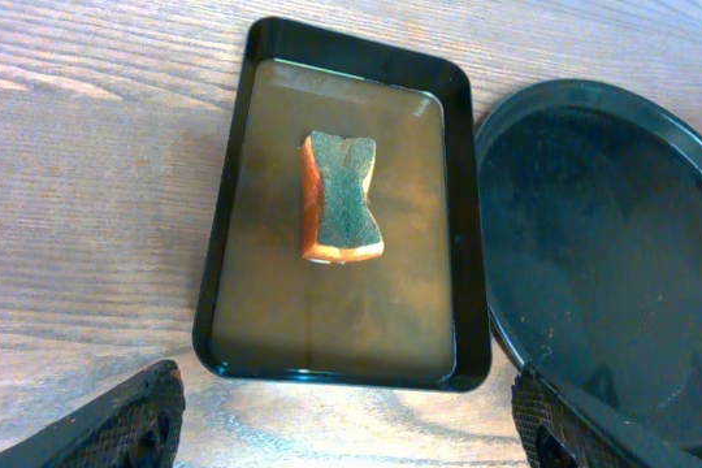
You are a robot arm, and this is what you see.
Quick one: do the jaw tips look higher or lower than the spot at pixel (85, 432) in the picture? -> Higher.
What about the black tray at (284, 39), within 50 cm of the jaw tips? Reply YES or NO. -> YES.
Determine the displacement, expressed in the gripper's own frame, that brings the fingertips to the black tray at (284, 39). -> 5.4 cm to the left; 6.4 cm up; 31.2 cm forward.
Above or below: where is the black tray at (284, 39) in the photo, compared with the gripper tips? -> Above.
